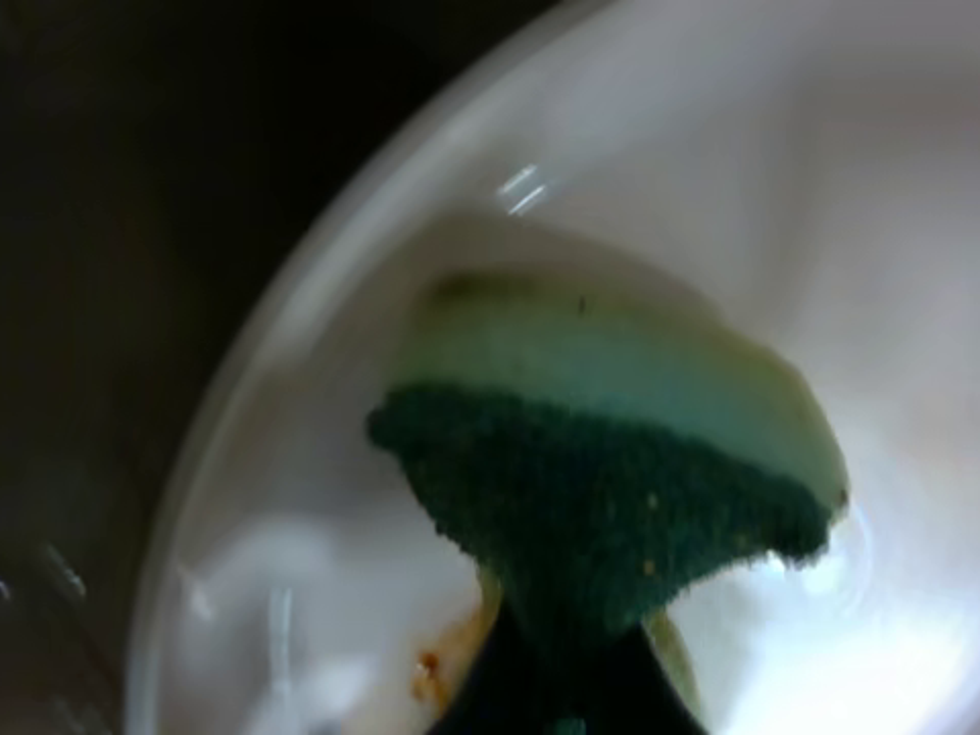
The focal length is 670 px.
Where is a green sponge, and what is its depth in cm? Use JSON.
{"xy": [607, 437], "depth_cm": 7.7}
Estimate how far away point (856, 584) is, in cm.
12.0
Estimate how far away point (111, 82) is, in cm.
6.9
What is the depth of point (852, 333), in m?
0.101
